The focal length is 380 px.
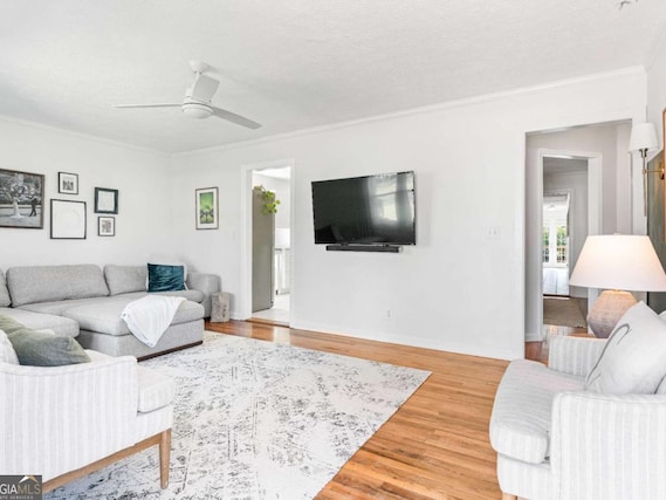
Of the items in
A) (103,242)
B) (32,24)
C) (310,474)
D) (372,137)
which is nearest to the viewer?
(310,474)

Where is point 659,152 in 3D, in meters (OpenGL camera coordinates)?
(2.21, 0.66, -2.54)

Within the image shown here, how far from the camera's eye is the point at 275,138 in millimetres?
5097

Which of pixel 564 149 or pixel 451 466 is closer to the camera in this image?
pixel 451 466

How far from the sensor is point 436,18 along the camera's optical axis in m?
2.38

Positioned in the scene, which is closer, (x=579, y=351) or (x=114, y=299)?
(x=579, y=351)

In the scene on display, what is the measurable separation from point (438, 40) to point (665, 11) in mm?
1329

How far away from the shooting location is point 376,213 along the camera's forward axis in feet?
13.7

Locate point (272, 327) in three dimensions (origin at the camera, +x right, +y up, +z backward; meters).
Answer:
(-0.80, -1.02, -5.07)

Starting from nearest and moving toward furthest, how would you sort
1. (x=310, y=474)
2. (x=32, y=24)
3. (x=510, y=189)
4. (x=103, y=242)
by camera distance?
1. (x=310, y=474)
2. (x=32, y=24)
3. (x=510, y=189)
4. (x=103, y=242)

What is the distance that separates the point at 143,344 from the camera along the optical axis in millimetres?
3712

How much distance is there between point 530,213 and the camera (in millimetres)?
4346

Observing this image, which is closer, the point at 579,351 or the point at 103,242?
the point at 579,351

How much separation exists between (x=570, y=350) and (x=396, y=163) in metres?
2.70

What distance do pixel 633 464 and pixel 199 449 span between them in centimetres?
196

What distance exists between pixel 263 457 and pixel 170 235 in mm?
4945

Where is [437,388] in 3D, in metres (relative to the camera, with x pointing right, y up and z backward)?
(0.81, -1.07, -2.96)

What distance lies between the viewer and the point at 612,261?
86.6 inches

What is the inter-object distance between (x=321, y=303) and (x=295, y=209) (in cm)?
125

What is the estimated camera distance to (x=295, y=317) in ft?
16.3

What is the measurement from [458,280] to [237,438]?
2.60 m

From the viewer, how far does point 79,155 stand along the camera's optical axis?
5075 millimetres

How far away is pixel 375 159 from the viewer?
14.3 ft
